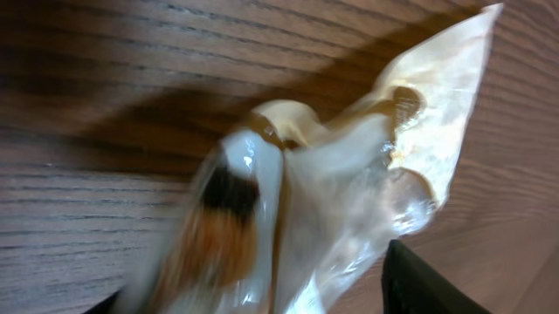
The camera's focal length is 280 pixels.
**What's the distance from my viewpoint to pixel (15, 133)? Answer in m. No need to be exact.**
0.08

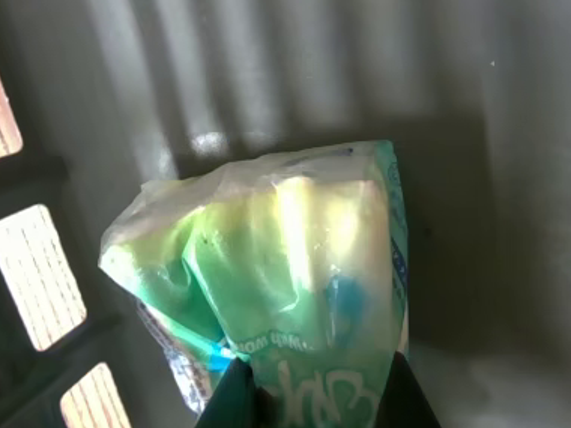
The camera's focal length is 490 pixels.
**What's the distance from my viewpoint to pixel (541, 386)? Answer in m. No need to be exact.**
0.10

